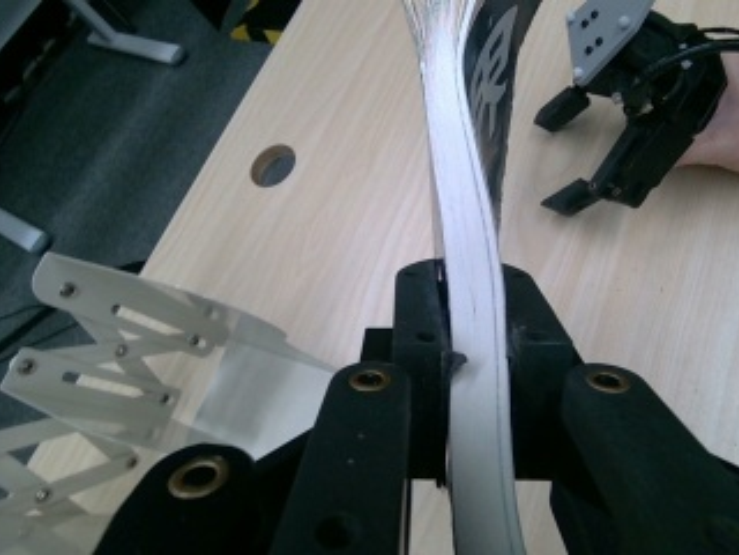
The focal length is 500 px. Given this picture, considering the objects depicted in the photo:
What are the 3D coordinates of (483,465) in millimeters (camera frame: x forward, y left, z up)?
(71, -17, -27)

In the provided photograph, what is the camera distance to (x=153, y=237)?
58.22 inches

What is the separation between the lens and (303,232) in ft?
1.48

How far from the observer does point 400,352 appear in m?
0.08

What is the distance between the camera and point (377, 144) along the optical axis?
0.46 m

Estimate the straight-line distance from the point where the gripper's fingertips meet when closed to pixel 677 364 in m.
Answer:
0.26

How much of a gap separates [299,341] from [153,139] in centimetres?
148.3

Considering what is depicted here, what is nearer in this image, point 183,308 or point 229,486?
point 229,486

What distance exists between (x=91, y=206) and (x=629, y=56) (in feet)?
5.62

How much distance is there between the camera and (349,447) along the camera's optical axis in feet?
0.20

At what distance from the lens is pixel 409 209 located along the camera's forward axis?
1.374ft

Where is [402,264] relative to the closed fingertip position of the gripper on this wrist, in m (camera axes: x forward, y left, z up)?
(0.290, -0.007, 0.017)

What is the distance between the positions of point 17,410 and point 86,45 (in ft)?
4.71

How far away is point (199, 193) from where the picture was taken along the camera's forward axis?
1.714ft

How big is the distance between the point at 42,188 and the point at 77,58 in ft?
2.01

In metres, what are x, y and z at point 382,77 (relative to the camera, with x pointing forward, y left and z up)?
(0.490, -0.014, 0.196)

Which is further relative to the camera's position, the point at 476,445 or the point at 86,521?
the point at 86,521

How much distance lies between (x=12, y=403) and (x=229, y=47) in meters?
1.24

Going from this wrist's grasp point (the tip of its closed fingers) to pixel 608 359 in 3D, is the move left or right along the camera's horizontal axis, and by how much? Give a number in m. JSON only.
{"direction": "right", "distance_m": 0.136}

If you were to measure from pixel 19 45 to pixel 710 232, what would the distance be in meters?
2.47

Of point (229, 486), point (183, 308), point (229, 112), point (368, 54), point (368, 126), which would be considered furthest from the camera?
point (229, 112)

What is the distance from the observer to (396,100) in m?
0.47

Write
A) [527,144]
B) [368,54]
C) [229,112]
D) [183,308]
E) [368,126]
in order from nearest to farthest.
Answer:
1. [183,308]
2. [527,144]
3. [368,126]
4. [368,54]
5. [229,112]

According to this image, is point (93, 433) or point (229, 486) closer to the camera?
point (229, 486)

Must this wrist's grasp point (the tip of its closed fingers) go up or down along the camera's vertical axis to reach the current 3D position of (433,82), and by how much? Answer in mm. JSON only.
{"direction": "up", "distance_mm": 43}

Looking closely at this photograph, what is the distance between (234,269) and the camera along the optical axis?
46.5cm

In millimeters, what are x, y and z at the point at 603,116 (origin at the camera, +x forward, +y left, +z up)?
(386, -189, 130)
